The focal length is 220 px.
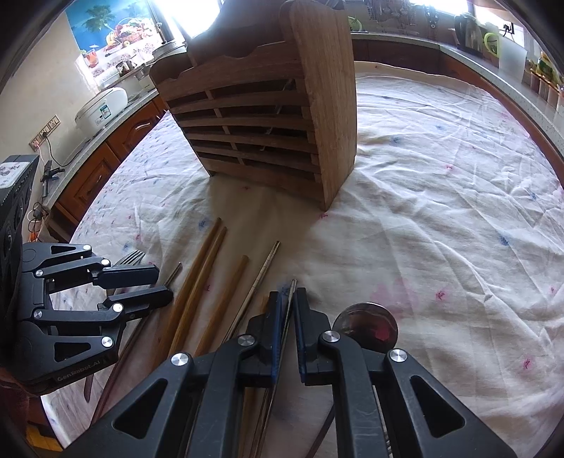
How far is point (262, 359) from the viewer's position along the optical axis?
0.239 feet

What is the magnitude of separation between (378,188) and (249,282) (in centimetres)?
11.8

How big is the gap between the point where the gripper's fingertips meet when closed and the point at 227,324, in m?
0.041

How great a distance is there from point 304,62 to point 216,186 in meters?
0.152

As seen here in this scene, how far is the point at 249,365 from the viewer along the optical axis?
0.070 metres

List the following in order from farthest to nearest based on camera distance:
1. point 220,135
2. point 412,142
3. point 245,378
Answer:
point 412,142 → point 220,135 → point 245,378

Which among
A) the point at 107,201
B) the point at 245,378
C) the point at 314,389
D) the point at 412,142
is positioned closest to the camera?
the point at 245,378

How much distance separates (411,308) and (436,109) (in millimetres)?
280

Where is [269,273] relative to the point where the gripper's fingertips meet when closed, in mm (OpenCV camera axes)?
(-12, -16, 9)

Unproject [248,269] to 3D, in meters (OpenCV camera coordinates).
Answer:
(-0.025, 0.019, 0.143)

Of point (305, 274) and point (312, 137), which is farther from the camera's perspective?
point (305, 274)

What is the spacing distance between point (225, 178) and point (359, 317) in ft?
0.574

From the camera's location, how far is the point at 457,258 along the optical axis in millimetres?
110

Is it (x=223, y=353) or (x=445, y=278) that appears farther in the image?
(x=445, y=278)

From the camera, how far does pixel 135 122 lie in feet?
2.576

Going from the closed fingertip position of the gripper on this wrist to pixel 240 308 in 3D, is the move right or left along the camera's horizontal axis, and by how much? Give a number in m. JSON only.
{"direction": "left", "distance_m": 0.029}

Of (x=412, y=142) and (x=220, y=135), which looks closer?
(x=220, y=135)

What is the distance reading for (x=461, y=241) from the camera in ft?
0.376

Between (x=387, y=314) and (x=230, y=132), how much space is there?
152 mm

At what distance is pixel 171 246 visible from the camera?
0.172m

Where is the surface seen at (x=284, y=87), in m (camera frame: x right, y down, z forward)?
(-0.001, -0.076, 0.088)

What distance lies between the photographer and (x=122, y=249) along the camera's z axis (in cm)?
19.2

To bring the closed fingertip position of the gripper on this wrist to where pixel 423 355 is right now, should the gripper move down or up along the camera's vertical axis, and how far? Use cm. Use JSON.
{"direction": "down", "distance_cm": 2.6}

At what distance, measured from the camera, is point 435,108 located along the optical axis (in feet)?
0.679

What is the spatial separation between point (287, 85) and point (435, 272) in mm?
135

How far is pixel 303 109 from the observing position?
0.093 meters

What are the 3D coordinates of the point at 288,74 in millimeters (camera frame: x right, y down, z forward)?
(1, -77, 79)
